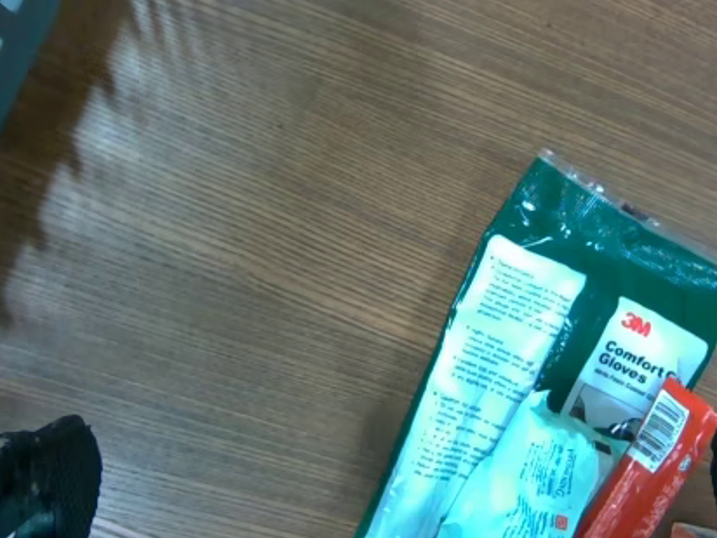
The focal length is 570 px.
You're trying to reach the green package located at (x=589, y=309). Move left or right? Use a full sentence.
Relative to the gripper, the green package located at (x=589, y=309) is on the right.
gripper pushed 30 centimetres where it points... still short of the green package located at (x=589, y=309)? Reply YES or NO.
NO
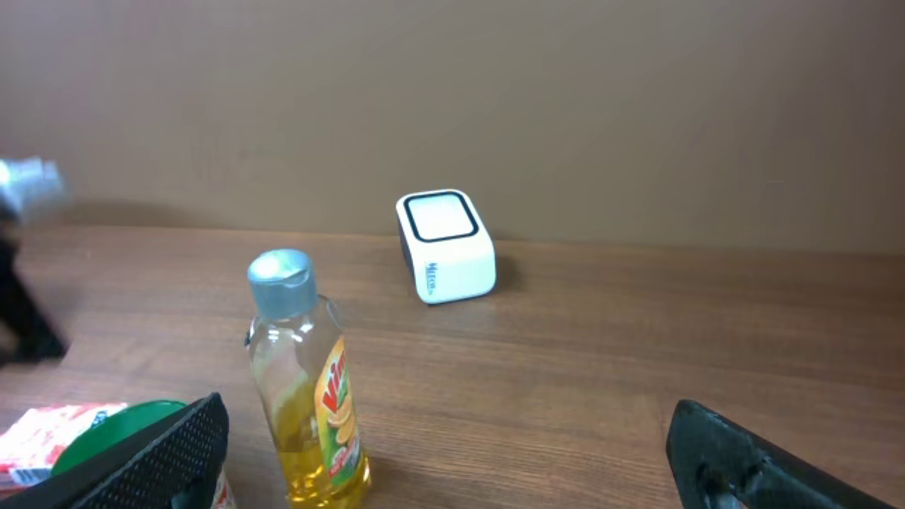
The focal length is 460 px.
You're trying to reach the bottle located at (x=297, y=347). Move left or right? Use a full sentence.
Relative to the gripper, the bottle located at (x=297, y=347) is on the left.
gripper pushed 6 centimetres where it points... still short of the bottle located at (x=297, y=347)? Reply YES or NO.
YES
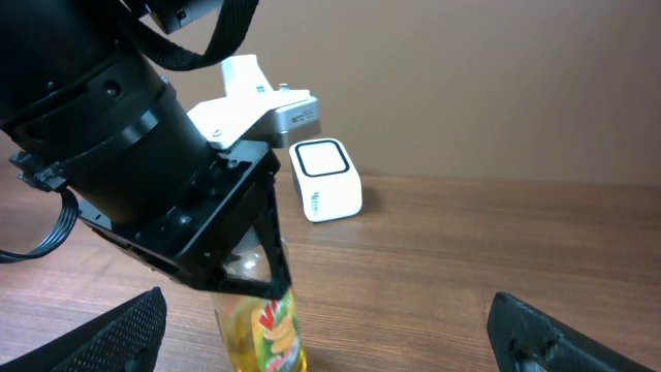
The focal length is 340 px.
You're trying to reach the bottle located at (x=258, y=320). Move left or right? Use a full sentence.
Relative to the gripper, the bottle located at (x=258, y=320) is on the left.
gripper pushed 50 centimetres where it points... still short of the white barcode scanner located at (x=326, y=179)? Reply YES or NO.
NO
